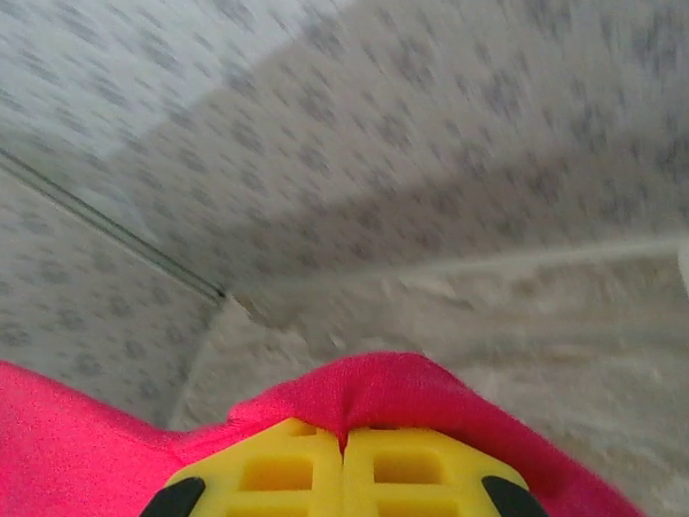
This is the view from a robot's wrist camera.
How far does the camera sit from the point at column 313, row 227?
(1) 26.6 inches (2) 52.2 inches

1

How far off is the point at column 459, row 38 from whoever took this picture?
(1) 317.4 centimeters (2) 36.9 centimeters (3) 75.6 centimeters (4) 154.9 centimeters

2

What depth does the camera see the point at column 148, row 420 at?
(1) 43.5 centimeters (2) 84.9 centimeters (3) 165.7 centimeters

2

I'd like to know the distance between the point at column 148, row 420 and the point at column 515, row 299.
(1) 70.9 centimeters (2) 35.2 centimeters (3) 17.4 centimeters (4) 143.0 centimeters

1

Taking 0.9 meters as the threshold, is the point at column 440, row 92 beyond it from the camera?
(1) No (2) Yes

1

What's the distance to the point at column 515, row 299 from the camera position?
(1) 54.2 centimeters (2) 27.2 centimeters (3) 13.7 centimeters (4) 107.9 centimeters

1

